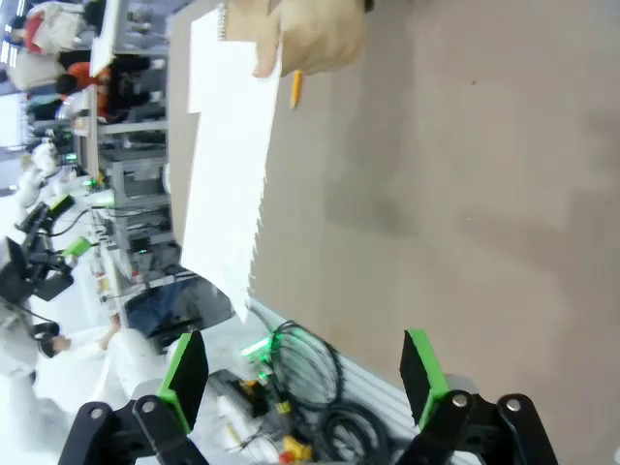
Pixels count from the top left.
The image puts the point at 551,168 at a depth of 243 mm.
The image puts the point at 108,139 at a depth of 2464 mm.
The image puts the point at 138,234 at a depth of 2382 mm.
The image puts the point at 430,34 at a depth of 294 mm.
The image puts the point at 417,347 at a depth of 118 mm.
